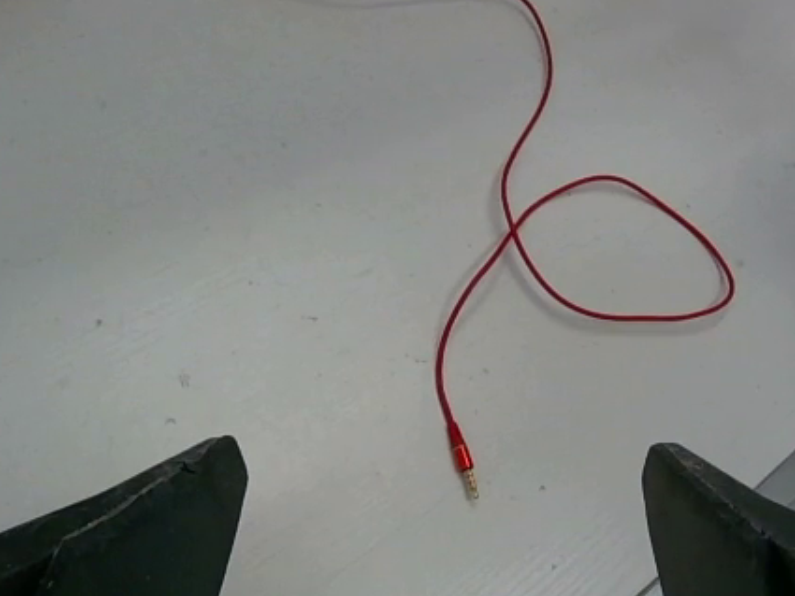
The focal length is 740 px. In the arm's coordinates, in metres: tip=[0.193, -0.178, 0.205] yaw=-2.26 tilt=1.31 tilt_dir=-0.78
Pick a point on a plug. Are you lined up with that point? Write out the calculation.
Plug: pixel (464, 462)
Going straight down, the gripper lands at: (312, 581)
Offset right in the image ≈ 0.066 m
Offset up in the image ≈ 0.058 m
Image right, in the arm's axes = (cos(yaw), sin(yaw)) = (cos(-2.26), sin(-2.26)) = (-0.636, -0.772)
Image up, in the arm's axes = (-sin(yaw), cos(yaw)) = (0.772, -0.636)
Move = offset right × image right + offset up × image up = 0.066 × (-0.636, -0.772) + 0.058 × (0.772, -0.636) = (0.003, -0.088) m
New position = tip + move = (0.193, -0.178) + (0.003, -0.088) = (0.196, -0.266) m
Length of the move = √(0.003² + (-0.088)²) = 0.088 m
Lined up (within 0.02 m)? 0.088 ≥ 0.02, so no
